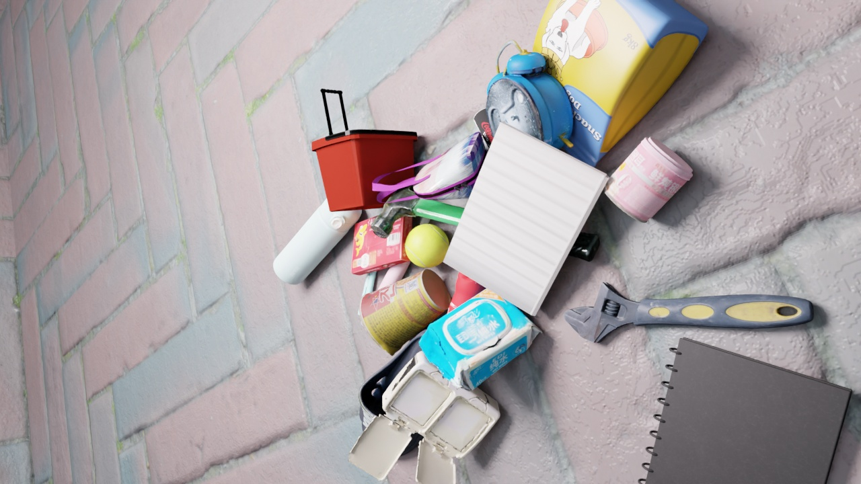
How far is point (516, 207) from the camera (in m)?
0.764
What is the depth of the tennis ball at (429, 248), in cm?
91.6
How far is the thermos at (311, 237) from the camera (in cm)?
108.6
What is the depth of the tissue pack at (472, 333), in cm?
81.1
